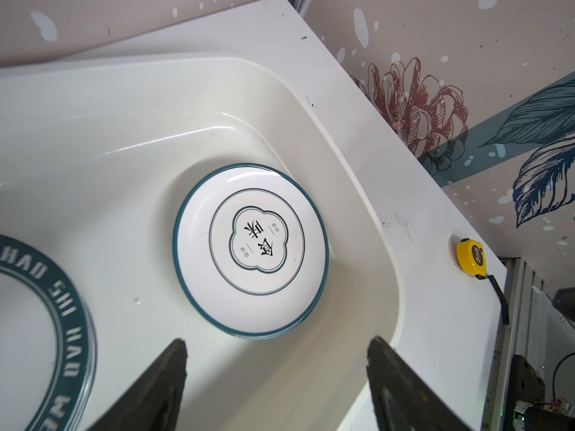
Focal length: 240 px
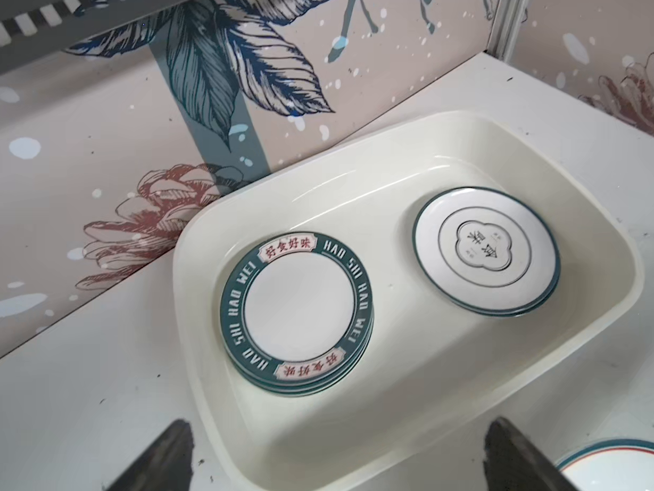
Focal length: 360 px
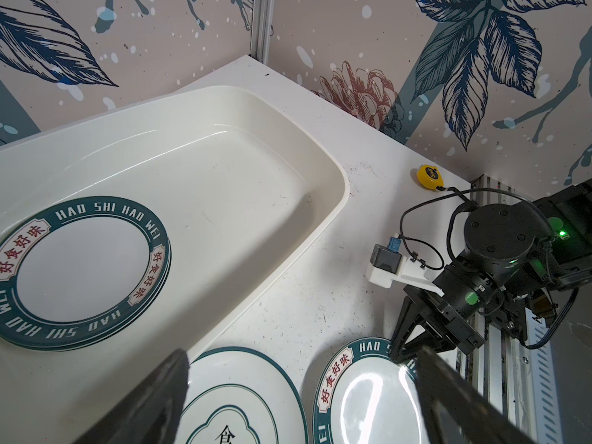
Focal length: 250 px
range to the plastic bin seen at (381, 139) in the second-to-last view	49.6 cm
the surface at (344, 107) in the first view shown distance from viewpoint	45.0 cm
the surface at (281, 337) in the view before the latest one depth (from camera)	42.1 cm
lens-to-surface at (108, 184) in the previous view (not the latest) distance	43.8 cm
